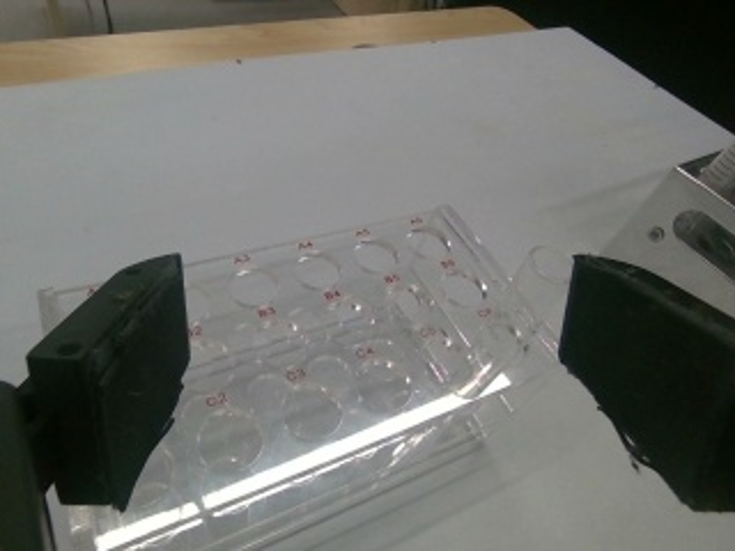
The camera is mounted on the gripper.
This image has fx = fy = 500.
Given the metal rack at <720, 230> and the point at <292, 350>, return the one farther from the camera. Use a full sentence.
Given the metal rack at <720, 230> and the point at <292, 350>, the farther one from the lens is the metal rack at <720, 230>.
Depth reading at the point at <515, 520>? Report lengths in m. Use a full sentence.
By my estimate, the point at <515, 520> is 0.206 metres from the camera.
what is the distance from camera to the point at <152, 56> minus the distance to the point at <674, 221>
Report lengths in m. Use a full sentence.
The extra depth of the point at <152, 56> over the point at <674, 221> is 0.120 metres.
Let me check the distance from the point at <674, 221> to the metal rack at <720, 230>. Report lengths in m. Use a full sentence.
The estimated distance from the metal rack at <720, 230> to the point at <674, 221> is 0.021 metres.
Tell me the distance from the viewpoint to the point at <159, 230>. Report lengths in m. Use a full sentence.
The image puts the point at <159, 230> at a depth of 0.260 metres.
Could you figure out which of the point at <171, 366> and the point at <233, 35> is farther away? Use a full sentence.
Of the pair the point at <171, 366> and the point at <233, 35>, the one farther out is the point at <233, 35>.
